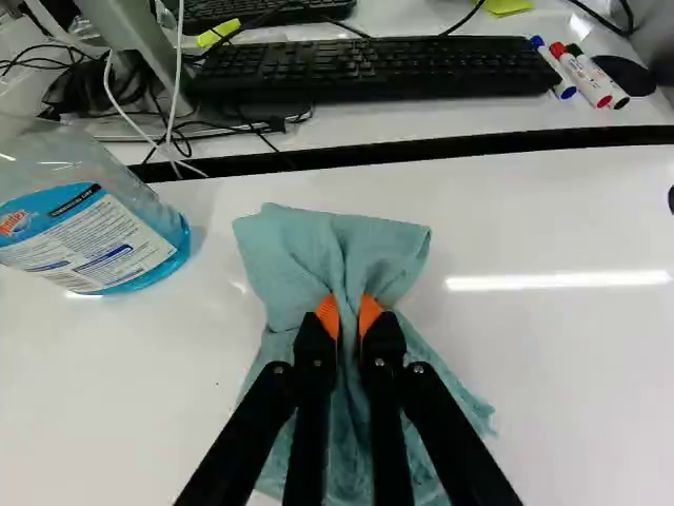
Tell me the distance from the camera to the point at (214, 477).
8.1 centimetres
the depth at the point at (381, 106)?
31.2 centimetres
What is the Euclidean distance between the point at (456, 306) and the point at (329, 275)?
11.5 centimetres
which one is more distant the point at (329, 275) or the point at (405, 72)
The point at (405, 72)
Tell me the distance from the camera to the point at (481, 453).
8.7 centimetres
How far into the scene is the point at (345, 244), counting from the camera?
16.8 centimetres
